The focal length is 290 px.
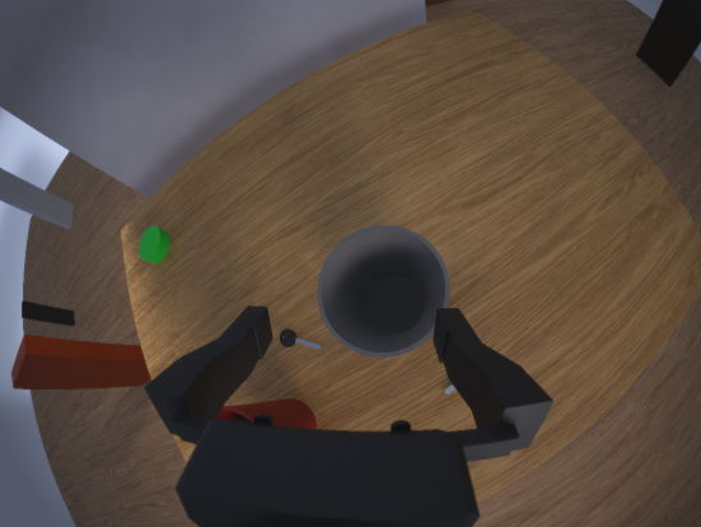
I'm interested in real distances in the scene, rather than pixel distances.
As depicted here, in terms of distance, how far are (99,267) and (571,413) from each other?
2635 mm

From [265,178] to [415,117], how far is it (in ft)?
0.667

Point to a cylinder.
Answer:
(154,245)

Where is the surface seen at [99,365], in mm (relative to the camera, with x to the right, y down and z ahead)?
(-1093, 422, 872)

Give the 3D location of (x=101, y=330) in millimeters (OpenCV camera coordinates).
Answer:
(-1818, 454, 1525)

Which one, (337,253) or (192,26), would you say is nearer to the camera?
(337,253)

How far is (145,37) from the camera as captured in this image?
0.960ft

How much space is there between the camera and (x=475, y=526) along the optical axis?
76.3 cm

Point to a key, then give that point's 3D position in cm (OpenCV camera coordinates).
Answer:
[293, 340], at (-5.9, 7.8, 28.6)

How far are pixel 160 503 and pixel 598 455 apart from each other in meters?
2.399

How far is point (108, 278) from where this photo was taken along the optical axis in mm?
1611

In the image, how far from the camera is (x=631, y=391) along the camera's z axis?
2.390 feet

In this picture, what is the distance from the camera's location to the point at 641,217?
0.221 metres

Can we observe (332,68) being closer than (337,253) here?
No

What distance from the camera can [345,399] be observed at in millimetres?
262

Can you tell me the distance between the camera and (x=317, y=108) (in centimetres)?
36.5

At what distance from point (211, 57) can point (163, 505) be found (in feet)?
7.238

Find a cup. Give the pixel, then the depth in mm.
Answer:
(383, 290), 276 mm

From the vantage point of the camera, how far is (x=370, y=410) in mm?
253

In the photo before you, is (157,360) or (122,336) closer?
(157,360)
